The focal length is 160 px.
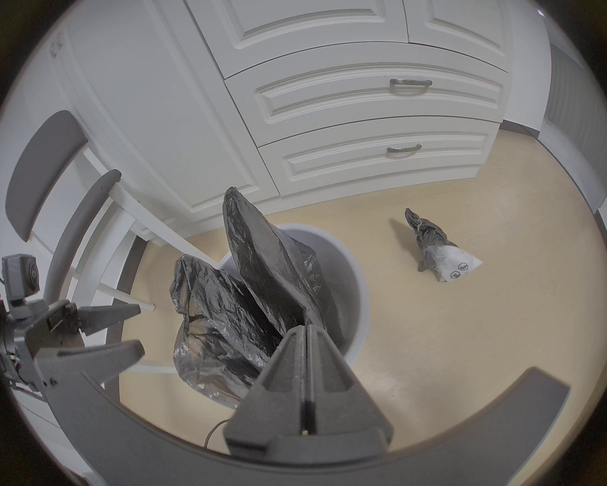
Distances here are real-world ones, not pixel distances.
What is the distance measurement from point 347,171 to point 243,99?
0.335 meters

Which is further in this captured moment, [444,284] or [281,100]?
[444,284]

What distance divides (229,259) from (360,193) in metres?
0.485

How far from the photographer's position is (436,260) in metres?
0.330

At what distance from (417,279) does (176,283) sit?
0.477 metres

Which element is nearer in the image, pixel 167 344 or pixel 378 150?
pixel 378 150

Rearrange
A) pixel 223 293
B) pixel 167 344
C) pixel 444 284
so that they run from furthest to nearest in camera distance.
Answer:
pixel 167 344, pixel 444 284, pixel 223 293

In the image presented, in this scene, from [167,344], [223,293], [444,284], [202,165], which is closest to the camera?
[223,293]

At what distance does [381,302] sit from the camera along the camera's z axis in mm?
365

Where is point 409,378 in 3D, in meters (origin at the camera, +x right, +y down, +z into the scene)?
(0.234, 0.295, 0.255)

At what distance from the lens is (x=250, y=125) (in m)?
0.326

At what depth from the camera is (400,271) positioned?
1.269 feet

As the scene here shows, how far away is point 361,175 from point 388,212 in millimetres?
145

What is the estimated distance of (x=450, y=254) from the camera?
0.994 feet

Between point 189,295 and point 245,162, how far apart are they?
40.1 cm

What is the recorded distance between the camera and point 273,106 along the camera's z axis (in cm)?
29.6

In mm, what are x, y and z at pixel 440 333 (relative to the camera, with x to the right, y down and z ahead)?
(320, 209, 282)

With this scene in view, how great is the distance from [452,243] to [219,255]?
0.737 m

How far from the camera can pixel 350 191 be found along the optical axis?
0.538 metres

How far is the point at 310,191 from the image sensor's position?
53.2 cm

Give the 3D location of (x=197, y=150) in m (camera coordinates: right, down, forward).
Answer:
(-0.288, -0.252, 0.358)

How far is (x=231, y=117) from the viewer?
11.98 inches

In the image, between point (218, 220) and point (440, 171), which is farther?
point (218, 220)
